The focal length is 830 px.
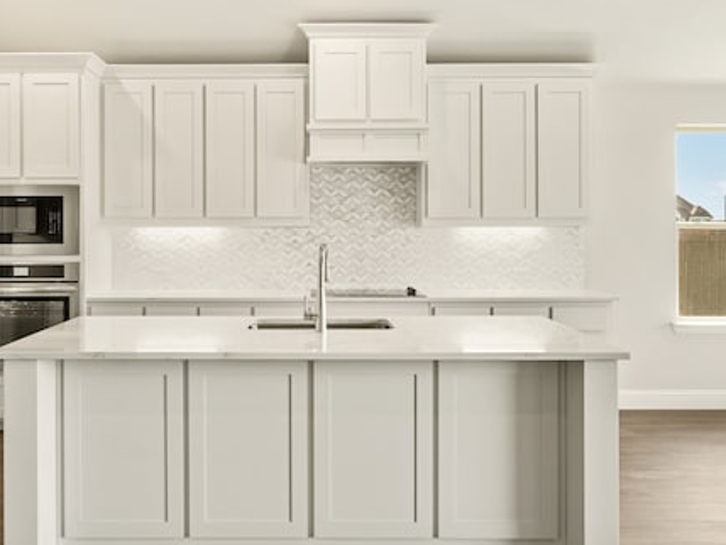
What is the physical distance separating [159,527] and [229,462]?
37cm

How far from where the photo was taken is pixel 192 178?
222 inches

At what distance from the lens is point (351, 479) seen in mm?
3236

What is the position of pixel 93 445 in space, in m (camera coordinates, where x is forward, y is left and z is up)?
(3.16, 1.04, -0.67)

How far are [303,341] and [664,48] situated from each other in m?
3.91

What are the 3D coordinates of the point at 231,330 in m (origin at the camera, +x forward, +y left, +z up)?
(3.50, 0.56, -0.25)

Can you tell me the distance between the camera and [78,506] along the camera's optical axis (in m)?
3.18

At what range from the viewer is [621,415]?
6052mm

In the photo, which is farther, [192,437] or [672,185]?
[672,185]

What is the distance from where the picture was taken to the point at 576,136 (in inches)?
228

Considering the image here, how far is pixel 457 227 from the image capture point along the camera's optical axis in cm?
596

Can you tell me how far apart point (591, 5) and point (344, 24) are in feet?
5.28

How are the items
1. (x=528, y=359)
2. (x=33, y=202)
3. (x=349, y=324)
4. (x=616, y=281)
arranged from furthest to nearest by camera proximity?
(x=616, y=281)
(x=33, y=202)
(x=349, y=324)
(x=528, y=359)

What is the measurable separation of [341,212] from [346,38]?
1.25 meters

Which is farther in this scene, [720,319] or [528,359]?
[720,319]

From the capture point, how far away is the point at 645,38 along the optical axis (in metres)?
5.72

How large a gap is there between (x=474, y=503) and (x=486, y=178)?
2.96 m

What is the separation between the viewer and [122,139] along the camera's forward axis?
18.4 feet

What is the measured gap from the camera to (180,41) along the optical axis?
5.62m

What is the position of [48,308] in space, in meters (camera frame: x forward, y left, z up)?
(5.28, 2.04, -0.24)

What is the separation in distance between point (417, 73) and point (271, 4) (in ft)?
3.48

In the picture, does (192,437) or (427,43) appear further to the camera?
(427,43)

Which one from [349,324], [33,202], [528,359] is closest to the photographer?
[528,359]
